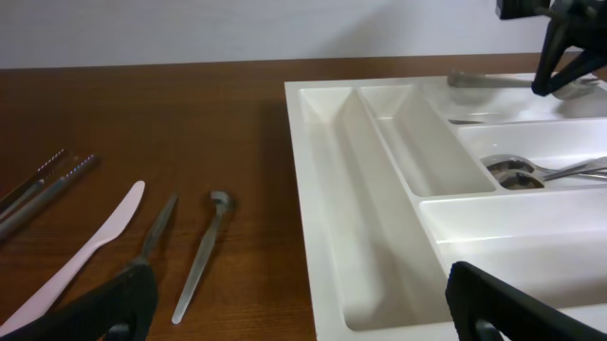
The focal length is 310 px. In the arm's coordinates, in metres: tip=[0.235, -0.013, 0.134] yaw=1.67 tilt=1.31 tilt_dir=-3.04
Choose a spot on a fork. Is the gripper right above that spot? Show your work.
Fork: pixel (484, 81)
Where the gripper would land: below the image
Offset right in the image ≈ 0.234 m
Offset up in the image ≈ 0.328 m
Image right, in the arm's axes = (cos(yaw), sin(yaw)) = (cos(1.67), sin(1.67)) = (-0.099, 0.995)
Image up, in the arm's axes = (-sin(yaw), cos(yaw)) = (-0.995, -0.099)
Move = offset right · image right + offset up · image up = 0.234 · (-0.099, 0.995) + 0.328 · (-0.995, -0.099) = (-0.350, 0.200) m
Target = tip + move = (0.235, -0.013) + (-0.350, 0.200) = (-0.115, 0.187) m
Distance to move = √((-0.350)² + 0.200²) = 0.403 m
Lined up (within 0.02 m)? 0.403 ≥ 0.02, so no
